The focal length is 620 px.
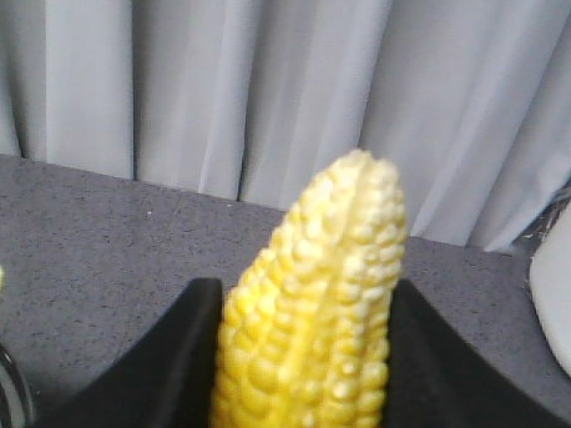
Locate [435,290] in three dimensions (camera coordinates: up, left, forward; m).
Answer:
(-0.080, -0.158, 0.652)

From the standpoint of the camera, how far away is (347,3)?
1.869 ft

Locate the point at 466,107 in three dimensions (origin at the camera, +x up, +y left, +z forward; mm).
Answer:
(109, -186, 622)

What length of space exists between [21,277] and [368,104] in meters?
0.374

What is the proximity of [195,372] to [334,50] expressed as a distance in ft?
1.802

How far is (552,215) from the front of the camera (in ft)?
2.284

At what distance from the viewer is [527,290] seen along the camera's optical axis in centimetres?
67.8

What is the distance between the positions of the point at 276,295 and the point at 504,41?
20.92 inches

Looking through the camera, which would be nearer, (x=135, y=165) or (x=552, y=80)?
(x=552, y=80)

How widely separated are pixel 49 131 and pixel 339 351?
0.647m

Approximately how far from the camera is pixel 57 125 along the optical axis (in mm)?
680

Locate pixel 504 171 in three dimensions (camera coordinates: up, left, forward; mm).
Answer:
(47, -241, 671)

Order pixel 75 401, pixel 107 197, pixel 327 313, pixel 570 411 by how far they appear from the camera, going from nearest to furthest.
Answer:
1. pixel 75 401
2. pixel 327 313
3. pixel 570 411
4. pixel 107 197

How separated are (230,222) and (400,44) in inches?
10.11

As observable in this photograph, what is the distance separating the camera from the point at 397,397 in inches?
4.15

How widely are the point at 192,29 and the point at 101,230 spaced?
219 mm

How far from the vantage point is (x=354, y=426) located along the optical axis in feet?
0.349

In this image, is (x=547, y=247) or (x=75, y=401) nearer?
(x=75, y=401)

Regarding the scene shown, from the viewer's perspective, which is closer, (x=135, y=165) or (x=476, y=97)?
(x=476, y=97)

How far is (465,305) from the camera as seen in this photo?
643 mm

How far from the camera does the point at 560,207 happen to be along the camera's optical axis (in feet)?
2.256

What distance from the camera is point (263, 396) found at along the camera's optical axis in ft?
0.341

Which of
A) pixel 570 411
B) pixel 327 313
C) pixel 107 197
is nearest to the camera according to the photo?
pixel 327 313
